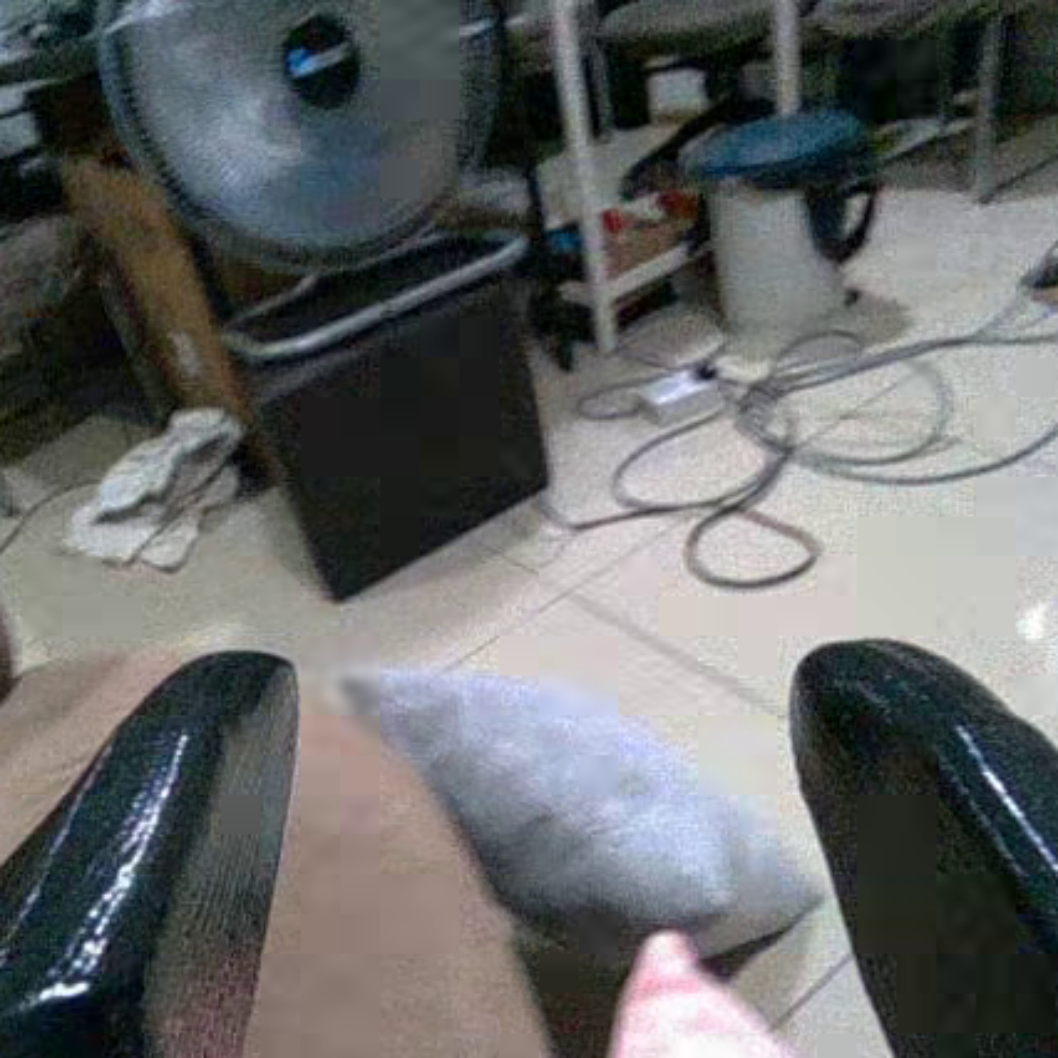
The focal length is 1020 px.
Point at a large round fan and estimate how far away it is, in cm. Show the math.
Pixel: (306, 130)
Endpoints: (122, 135), (485, 135)
Apparent span = 485 - 122 = 363 px
Physical span ~ 43.7 cm
Distance = focal length * physical span / apparent span = 1020 * 43.7 / 363 = 122.8 cm
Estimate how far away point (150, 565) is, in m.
1.54
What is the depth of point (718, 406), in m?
1.53
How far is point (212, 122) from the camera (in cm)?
114.5
